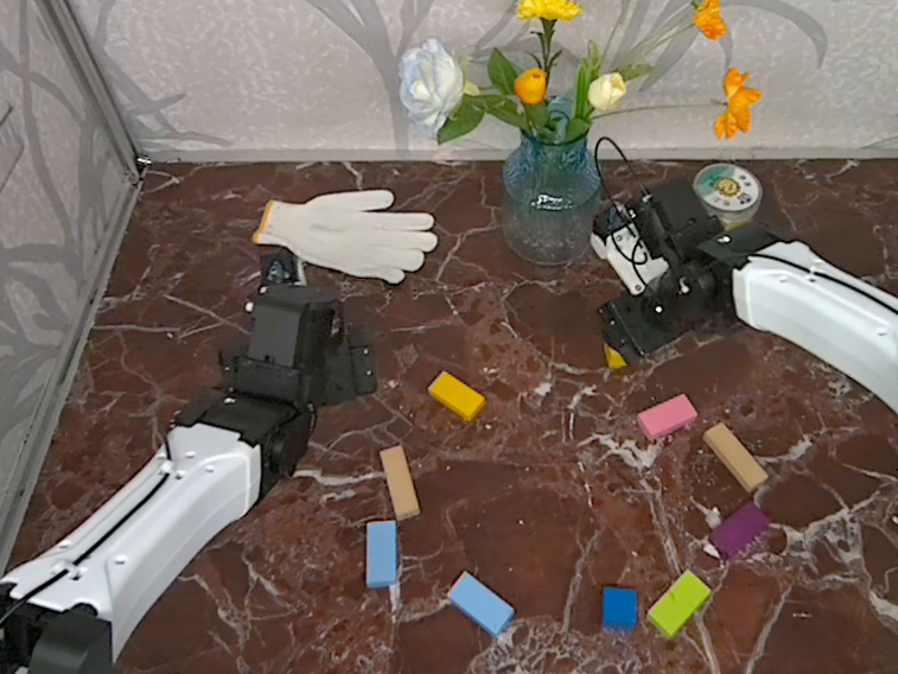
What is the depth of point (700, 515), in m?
0.91
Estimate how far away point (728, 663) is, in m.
0.82
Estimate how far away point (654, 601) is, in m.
0.84
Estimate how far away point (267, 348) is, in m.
0.68
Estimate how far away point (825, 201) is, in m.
1.19
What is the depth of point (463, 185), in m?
1.21
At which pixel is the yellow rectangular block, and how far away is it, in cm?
(459, 400), 98.8 cm
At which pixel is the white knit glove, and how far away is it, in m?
(362, 233), 1.146 m
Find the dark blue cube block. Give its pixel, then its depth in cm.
(621, 606), 84.9 cm
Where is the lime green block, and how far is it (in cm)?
(686, 597), 84.7 cm
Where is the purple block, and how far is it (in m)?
(737, 534), 0.894 m
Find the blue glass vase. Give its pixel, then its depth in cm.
(553, 191), 103.3 cm
